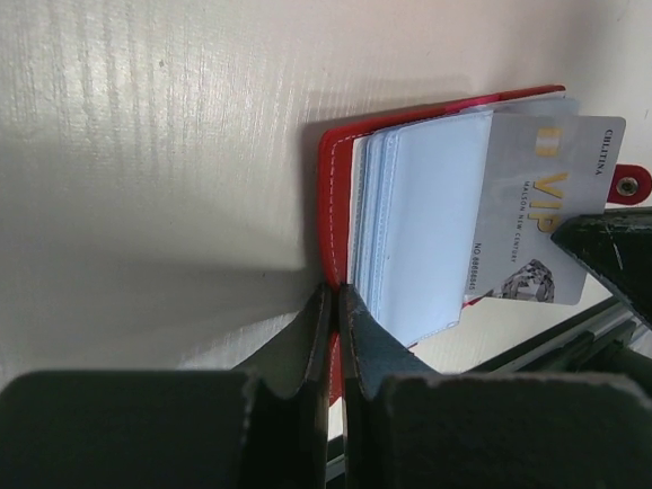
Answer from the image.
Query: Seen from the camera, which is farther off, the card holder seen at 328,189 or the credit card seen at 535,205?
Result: The credit card.
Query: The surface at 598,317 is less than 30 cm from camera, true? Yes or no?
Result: No.
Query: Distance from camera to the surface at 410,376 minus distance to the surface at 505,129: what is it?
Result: -13.3 cm.
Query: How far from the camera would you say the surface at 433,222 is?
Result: 16.1 cm.
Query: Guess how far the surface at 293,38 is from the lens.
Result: 10.8 cm.
